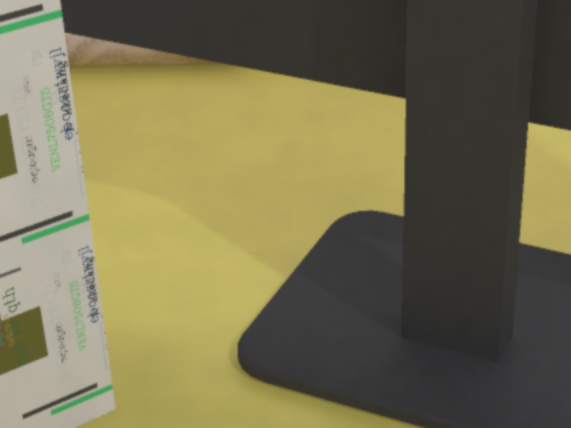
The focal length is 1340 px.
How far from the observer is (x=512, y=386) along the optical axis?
690 mm

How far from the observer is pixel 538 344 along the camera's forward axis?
2.356 ft

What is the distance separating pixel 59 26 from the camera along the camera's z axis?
0.581 m

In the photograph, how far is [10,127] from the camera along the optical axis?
0.590m

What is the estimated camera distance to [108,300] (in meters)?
0.782

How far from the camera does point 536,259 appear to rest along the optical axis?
30.91 inches

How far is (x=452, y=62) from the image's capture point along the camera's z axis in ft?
2.054

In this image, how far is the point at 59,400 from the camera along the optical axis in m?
0.676

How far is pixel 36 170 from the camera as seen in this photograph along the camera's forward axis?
0.607 m
